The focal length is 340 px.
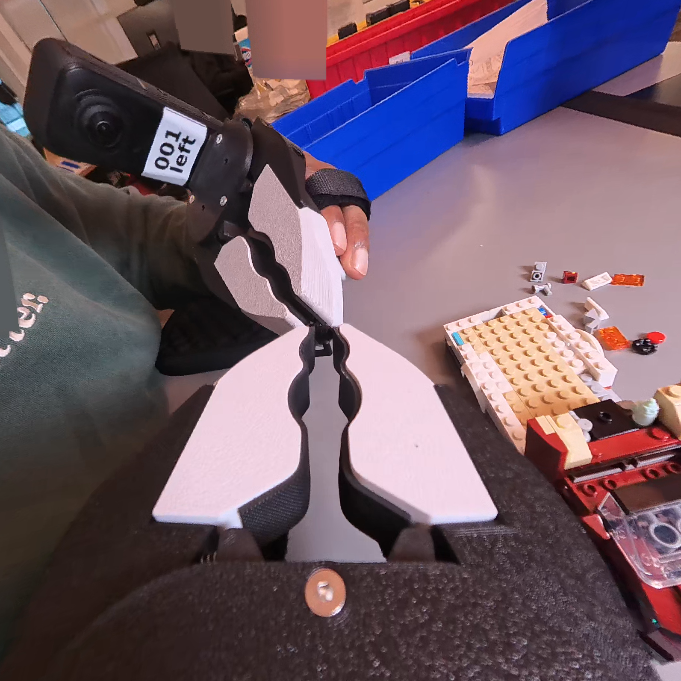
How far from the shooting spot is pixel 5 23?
15.008ft

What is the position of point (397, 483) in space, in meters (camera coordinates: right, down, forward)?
(0.011, 0.029, 0.069)

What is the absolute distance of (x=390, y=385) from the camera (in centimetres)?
9.6

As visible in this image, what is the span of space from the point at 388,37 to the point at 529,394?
742 mm

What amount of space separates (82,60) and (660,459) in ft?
0.952

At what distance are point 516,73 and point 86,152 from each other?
19.36 inches

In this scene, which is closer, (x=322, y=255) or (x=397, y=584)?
(x=397, y=584)

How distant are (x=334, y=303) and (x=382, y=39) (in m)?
0.737

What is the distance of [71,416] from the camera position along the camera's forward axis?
0.211 meters

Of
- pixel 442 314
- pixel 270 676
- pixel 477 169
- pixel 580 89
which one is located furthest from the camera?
pixel 580 89

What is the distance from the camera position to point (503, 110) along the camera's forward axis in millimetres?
465

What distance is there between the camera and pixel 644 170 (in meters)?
0.336

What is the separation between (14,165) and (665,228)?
52.1 cm

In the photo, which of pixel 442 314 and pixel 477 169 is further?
pixel 477 169

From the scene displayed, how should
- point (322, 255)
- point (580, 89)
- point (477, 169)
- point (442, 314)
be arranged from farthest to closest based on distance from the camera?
point (580, 89) > point (477, 169) > point (442, 314) > point (322, 255)

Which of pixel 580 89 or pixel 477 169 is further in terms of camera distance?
pixel 580 89

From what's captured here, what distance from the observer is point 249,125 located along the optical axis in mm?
201

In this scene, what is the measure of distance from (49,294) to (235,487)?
0.250 m

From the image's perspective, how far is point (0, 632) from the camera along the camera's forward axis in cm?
14.5

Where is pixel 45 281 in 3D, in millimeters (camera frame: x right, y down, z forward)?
(-208, -41, 234)

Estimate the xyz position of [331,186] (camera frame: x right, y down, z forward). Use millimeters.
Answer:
(-5, -78, 178)

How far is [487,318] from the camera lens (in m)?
0.245

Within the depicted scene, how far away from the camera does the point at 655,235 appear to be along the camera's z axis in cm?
27.4
